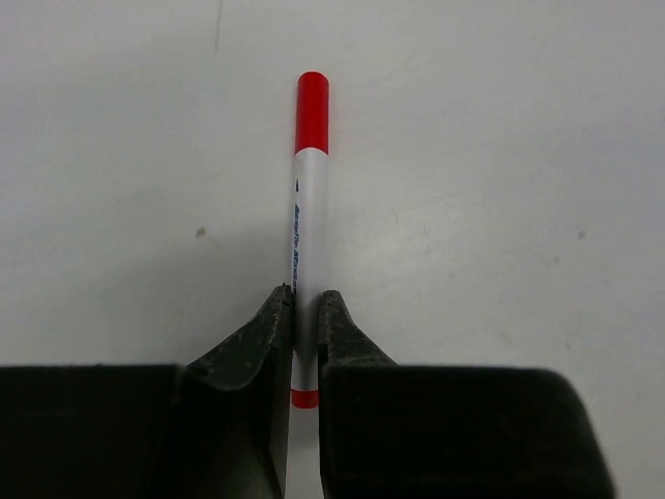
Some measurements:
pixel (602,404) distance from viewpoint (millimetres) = 156
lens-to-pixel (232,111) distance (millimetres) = 158
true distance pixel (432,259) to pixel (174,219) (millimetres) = 100
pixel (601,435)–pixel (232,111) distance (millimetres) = 190
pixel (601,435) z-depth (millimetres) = 156
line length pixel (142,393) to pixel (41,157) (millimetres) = 160
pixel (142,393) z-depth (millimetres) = 33
